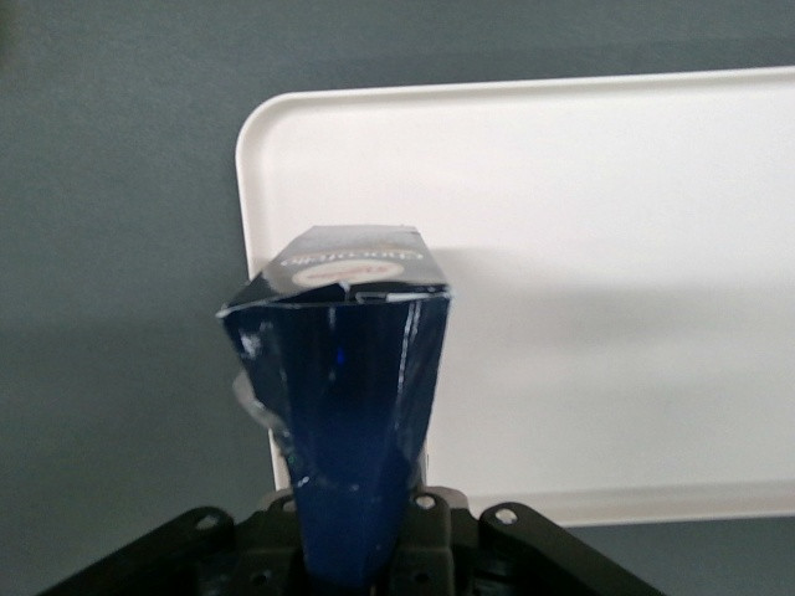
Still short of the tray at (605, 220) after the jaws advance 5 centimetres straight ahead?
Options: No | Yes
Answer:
Yes
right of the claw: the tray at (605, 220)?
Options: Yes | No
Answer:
Yes
